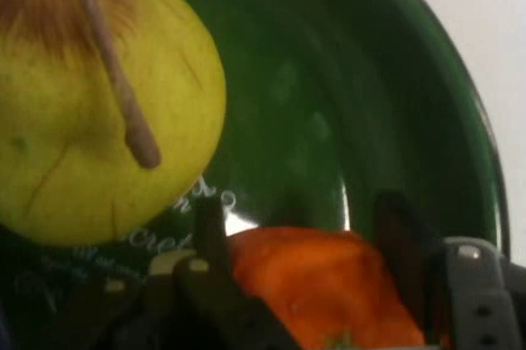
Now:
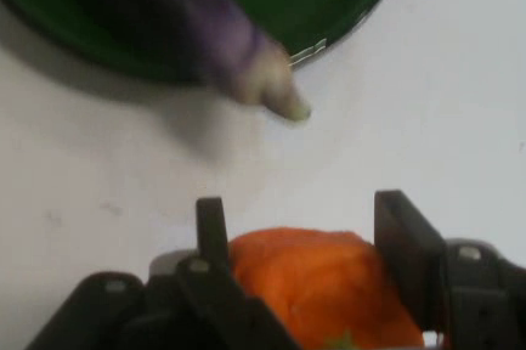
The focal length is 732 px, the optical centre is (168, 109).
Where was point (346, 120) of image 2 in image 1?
out of view
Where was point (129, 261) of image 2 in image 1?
out of view
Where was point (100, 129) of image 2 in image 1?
out of view
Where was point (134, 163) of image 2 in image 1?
out of view
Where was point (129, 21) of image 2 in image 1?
out of view
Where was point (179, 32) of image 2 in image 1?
out of view
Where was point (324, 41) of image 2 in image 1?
out of view
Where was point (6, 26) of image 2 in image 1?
out of view
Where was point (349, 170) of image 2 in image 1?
out of view
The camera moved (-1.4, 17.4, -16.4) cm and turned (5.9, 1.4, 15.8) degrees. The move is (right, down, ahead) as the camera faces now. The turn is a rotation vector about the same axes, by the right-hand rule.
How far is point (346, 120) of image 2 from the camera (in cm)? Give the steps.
In image 1: out of view, so can't triangulate
Depth ≈ 35.9 cm
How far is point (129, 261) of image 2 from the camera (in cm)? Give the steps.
In image 1: out of view, so can't triangulate
Depth ≈ 32.5 cm
